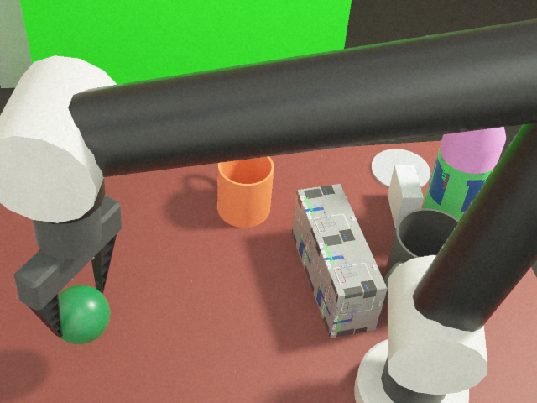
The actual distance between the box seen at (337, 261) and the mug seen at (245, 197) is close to 175 mm.
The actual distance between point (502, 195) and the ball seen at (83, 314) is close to 461 mm.
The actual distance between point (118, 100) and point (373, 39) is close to 2476 mm.
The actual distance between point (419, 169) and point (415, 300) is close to 450 mm.
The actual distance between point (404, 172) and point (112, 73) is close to 1322 mm.
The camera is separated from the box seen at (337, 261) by 953 mm.
